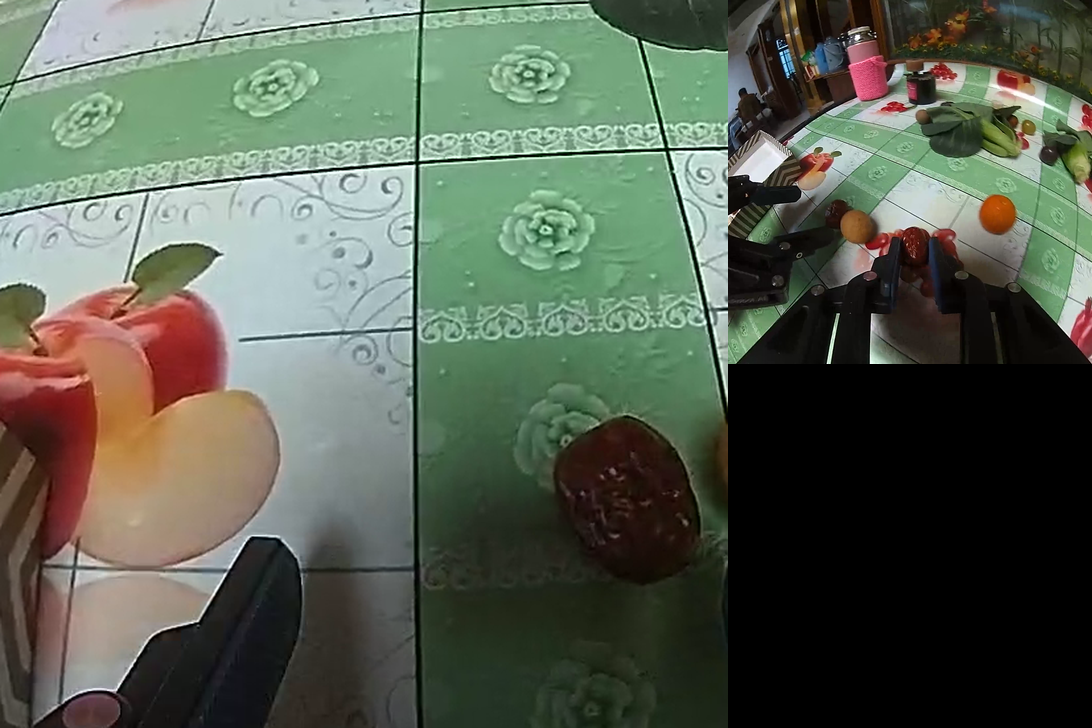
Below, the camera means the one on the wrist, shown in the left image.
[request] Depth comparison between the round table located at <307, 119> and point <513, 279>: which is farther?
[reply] the round table located at <307, 119>
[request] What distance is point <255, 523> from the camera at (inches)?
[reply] roughly 5.8 in
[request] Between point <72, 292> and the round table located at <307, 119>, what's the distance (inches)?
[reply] roughly 2.8 in
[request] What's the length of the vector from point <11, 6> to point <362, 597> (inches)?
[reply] roughly 10.3 in
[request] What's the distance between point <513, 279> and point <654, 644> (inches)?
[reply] roughly 3.1 in
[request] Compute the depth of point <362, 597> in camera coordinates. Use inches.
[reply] roughly 5.4 in
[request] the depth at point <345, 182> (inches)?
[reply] roughly 7.4 in
